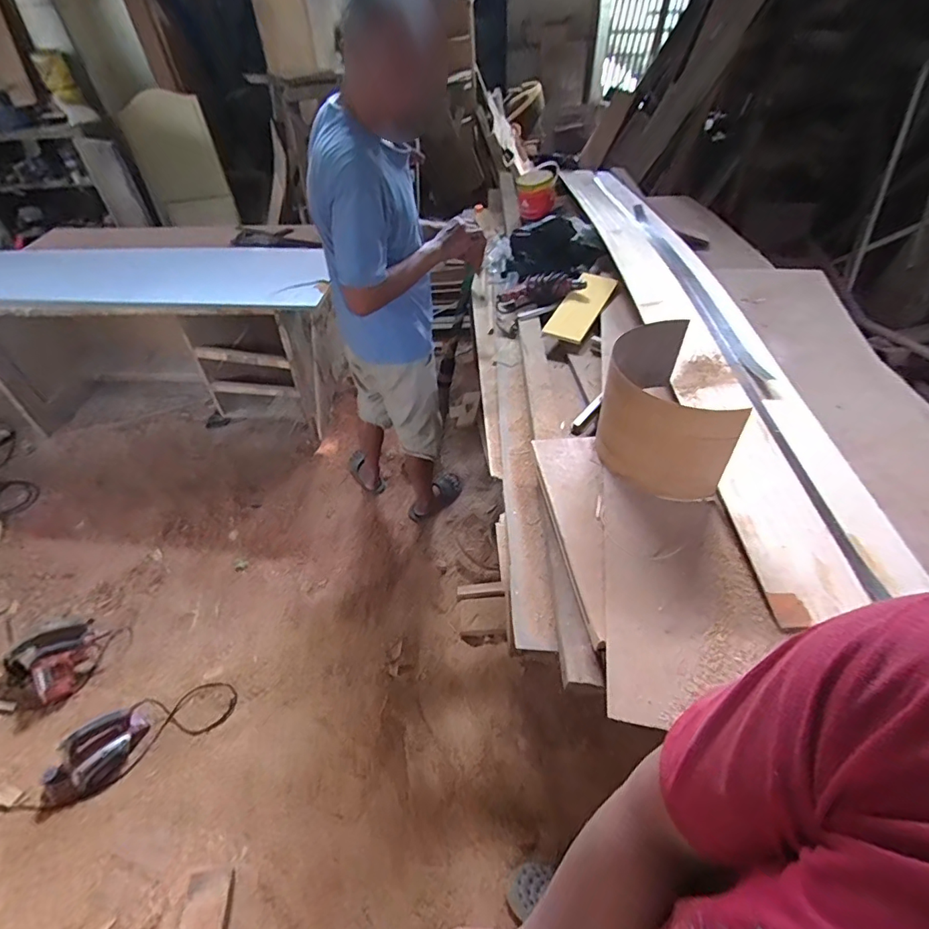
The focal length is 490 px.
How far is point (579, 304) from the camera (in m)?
1.488
